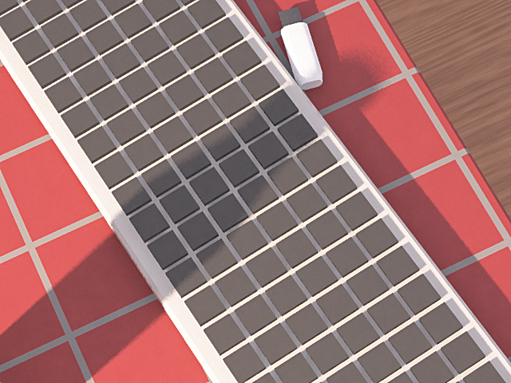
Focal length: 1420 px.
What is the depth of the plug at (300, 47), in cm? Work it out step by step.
True size ≈ 1.5 cm
Edge pixels: (287, 52), (313, 44)
Size in the image = sqrt((313 - 287)^2 + (52 - 44)^2) = 27 px
Distance = focal length * true size / size in the image = 1420 * 1.5 / 27 = 78.9 cm
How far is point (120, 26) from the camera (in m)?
0.812
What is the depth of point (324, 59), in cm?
81.3
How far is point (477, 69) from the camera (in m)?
1.568
